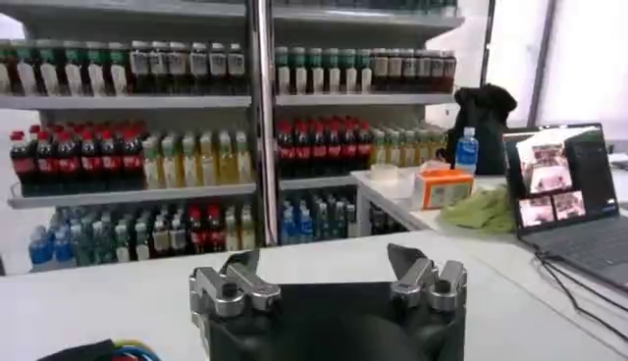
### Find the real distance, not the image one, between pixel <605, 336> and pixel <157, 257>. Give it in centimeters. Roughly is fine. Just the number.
142

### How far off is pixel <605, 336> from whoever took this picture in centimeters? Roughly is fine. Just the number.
42

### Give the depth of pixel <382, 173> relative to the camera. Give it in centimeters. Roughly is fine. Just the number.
121

